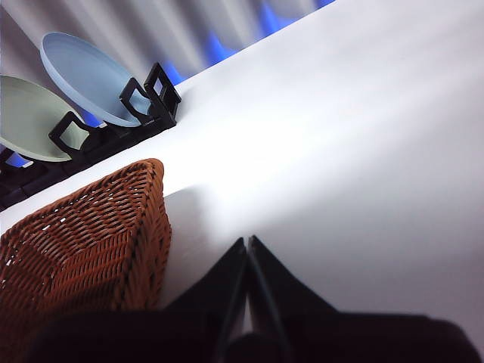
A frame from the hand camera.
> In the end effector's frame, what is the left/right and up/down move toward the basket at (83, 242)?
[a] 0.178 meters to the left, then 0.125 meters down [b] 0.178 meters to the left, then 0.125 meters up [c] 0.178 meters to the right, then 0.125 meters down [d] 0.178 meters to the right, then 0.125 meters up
a
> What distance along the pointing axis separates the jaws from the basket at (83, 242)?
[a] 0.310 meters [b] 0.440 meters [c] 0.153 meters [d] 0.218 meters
d
